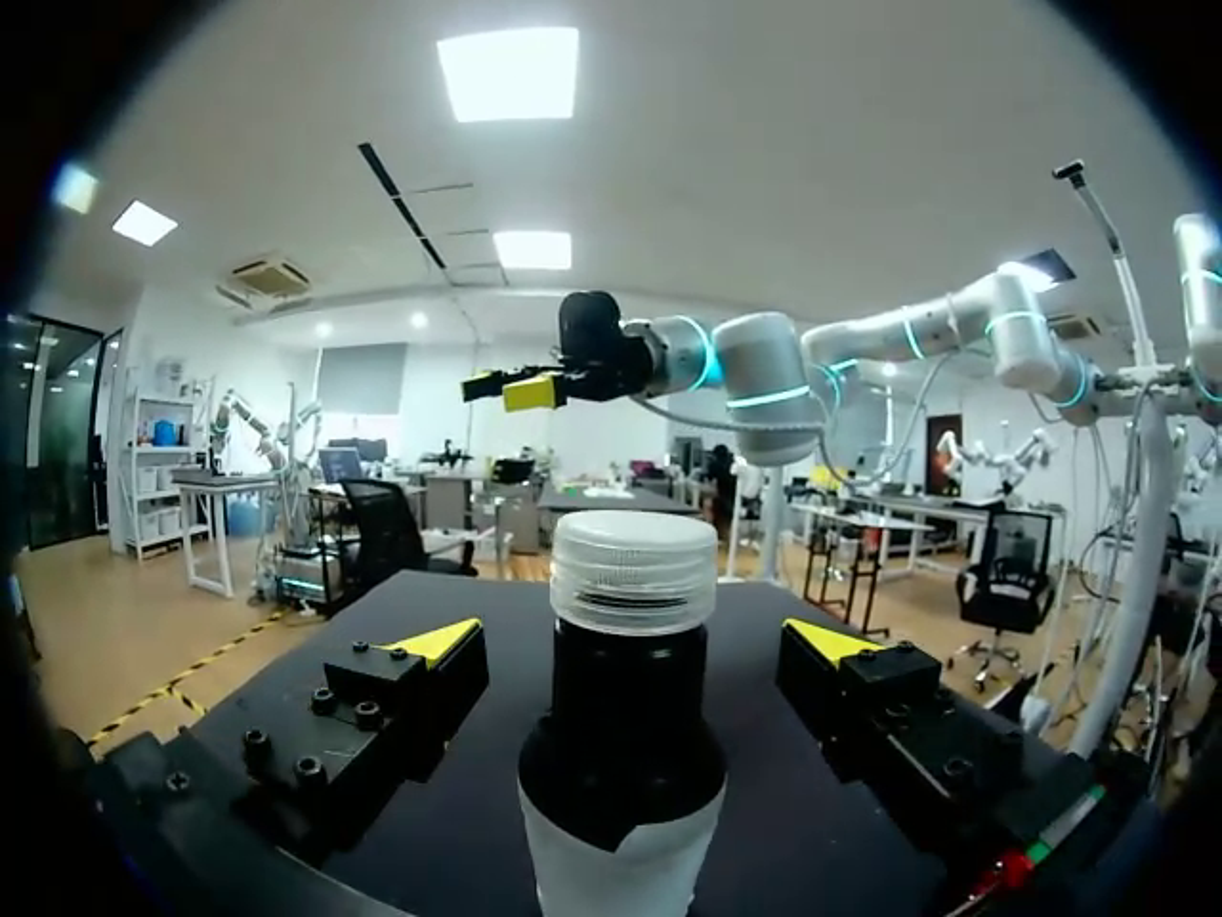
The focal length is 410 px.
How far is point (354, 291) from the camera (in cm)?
292.5
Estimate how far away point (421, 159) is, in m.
1.412
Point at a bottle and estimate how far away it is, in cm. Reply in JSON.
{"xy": [621, 765], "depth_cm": 7.9}
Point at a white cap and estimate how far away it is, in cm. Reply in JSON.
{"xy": [634, 574], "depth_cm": 8.0}
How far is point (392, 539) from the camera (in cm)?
166.6
